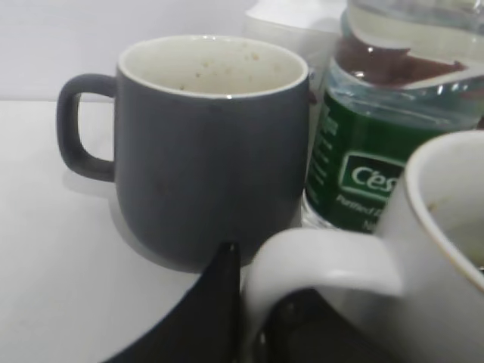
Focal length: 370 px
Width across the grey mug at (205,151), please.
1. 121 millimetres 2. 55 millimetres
1

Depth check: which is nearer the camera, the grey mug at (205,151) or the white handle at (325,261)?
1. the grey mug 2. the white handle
2

